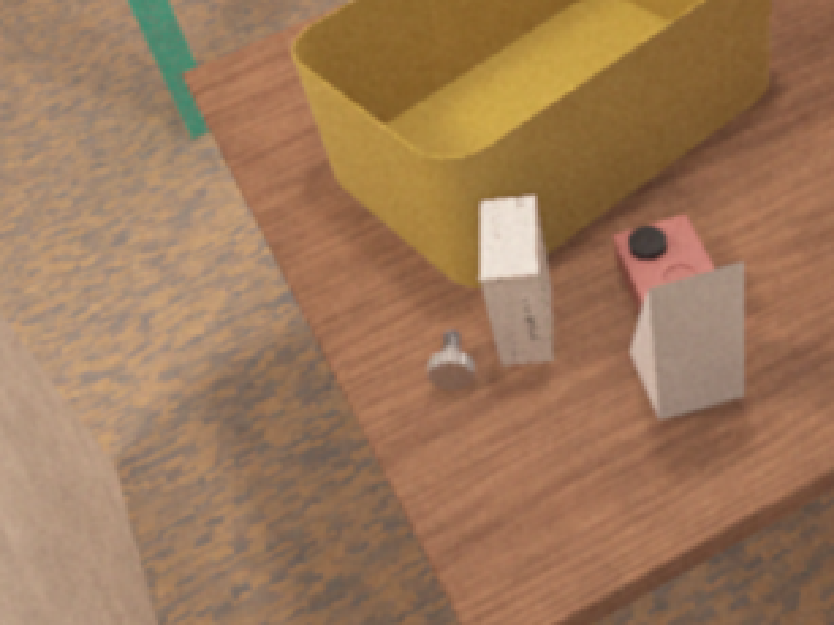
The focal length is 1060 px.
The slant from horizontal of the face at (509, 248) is 0 deg.
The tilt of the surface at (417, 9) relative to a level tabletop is 90 deg.
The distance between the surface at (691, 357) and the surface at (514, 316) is 14 centimeters.
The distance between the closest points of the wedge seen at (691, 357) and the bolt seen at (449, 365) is 13 centimeters.
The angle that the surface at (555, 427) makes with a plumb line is 90 deg.
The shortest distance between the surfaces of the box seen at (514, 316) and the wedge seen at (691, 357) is 6 centimeters.
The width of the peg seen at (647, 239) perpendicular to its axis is 3 centimeters.
